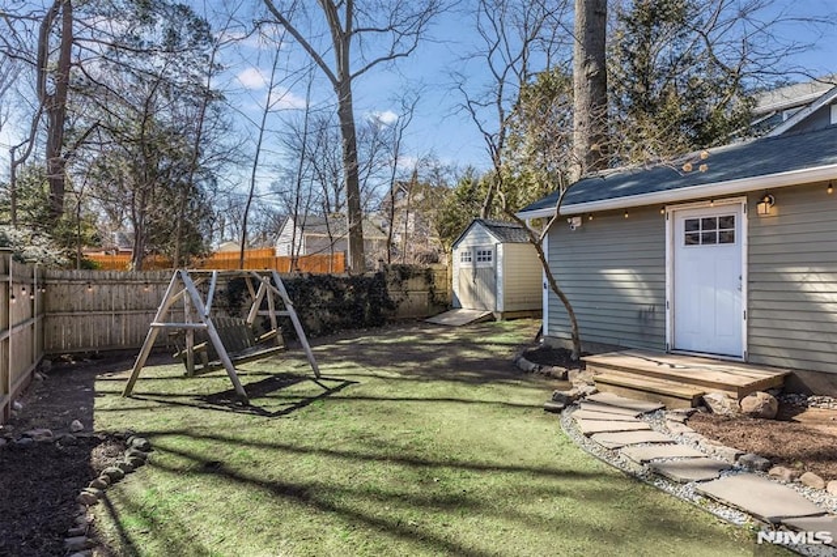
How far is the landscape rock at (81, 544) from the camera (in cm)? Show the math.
Edge pixels: (65, 546), (94, 541)
Real size ≈ 14.4 cm
Size in the image = √((94 − 65)² + (546 − 541)²) = 29 px
Focal length ≈ 470 px
Distance from the camera = focal length × real size ÷ size in the image = 470 × 14.4 ÷ 29 = 233.4 cm
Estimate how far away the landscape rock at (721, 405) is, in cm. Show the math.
Edge pixels: (703, 400), (739, 405)
Real size ≈ 34.0 cm
Size in the image = √((739 − 703)² + (405 − 400)²) = 36 px
Distance from the camera = focal length × real size ÷ size in the image = 470 × 34.0 ÷ 36 = 443.9 cm
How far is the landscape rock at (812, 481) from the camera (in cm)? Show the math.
Edge pixels: (799, 476), (825, 485)
Real size ≈ 16.5 cm
Size in the image = √((825 − 799)² + (485 − 476)²) = 28 px
Distance from the camera = focal length × real size ÷ size in the image = 470 × 16.5 ÷ 28 = 277.0 cm
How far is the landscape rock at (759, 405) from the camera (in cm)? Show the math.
Edge pixels: (739, 405), (779, 405)
Real size ≈ 35.5 cm
Size in the image = 779 − 739 = 40 px
Distance from the camera = focal length × real size ÷ size in the image = 470 × 35.5 ÷ 40 = 417.1 cm
